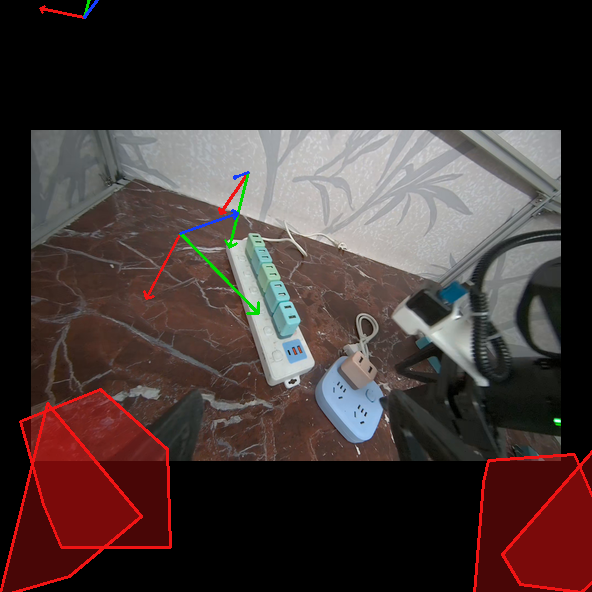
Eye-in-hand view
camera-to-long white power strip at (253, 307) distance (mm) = 328
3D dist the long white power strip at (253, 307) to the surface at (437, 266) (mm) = 825
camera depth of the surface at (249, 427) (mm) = 244
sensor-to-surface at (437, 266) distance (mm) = 784
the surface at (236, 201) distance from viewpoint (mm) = 568
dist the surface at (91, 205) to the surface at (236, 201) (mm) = 316
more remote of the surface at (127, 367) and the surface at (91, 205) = surface at (91, 205)
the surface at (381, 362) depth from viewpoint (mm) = 401
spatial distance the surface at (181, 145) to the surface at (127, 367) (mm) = 504
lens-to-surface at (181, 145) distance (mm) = 469
